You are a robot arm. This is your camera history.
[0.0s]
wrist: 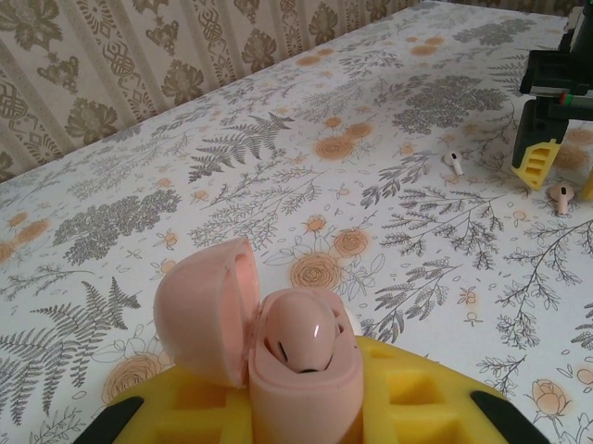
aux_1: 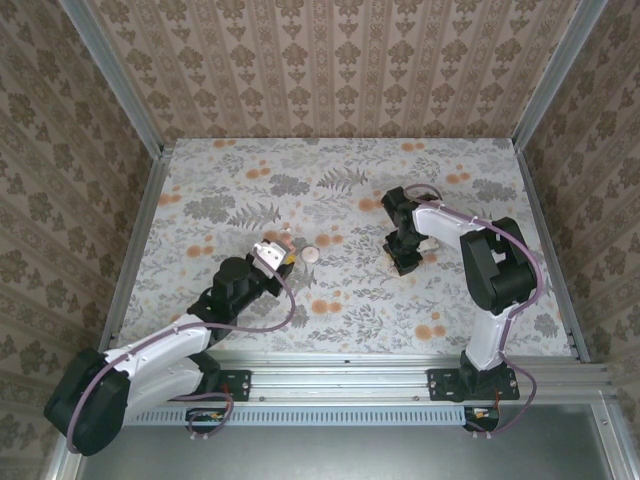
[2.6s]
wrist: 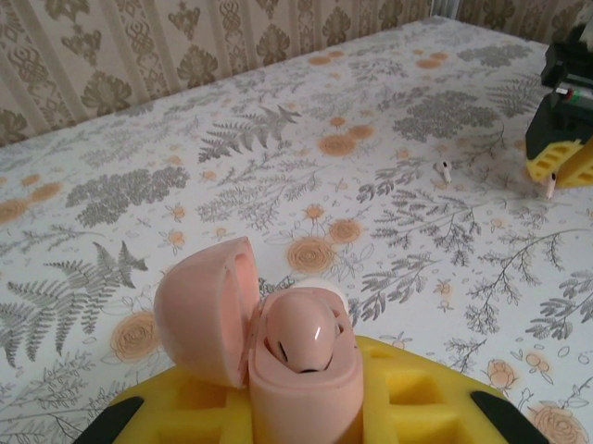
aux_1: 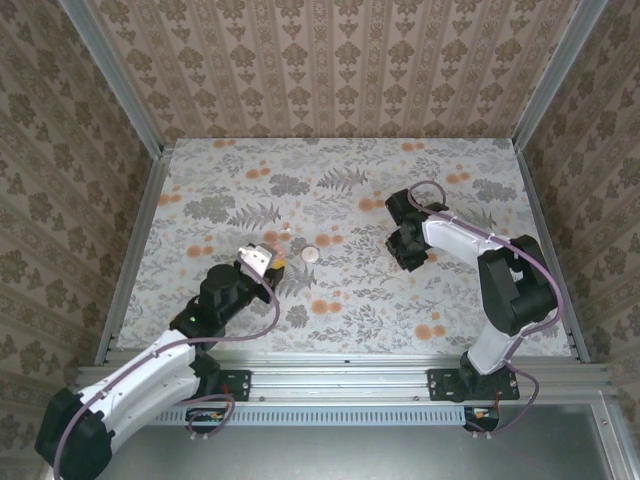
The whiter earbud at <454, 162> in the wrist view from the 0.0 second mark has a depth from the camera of 34 cm.
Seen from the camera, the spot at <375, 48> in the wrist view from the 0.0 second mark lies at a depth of 59 cm.
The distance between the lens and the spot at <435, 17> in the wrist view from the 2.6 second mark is 77 cm.
